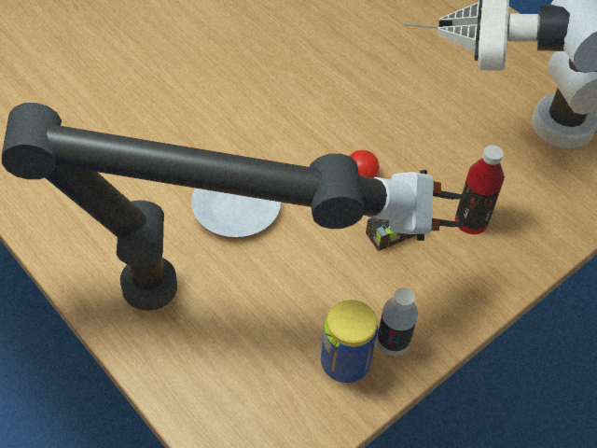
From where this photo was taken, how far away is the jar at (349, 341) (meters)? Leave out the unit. 1.21
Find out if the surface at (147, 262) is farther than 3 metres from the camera nope
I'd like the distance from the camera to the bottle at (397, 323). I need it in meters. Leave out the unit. 1.27
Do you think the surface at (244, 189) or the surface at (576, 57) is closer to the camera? surface at (244, 189)
